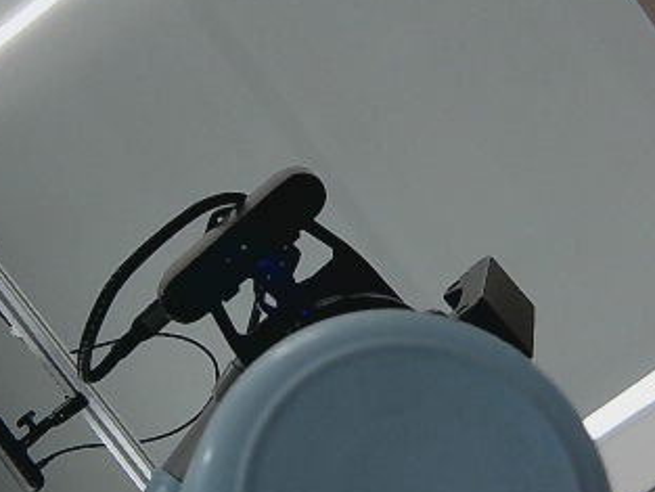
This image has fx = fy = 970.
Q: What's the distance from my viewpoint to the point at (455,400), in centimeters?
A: Approx. 14.1 centimeters.
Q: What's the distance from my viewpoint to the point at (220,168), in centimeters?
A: Approx. 252.2 centimeters.
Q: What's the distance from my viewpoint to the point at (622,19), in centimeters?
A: Approx. 244.3 centimeters.
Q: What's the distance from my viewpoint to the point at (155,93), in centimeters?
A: Approx. 250.3 centimeters.
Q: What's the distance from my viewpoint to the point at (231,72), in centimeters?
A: Approx. 249.1 centimeters.
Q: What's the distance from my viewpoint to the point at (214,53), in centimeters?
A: Approx. 248.5 centimeters.
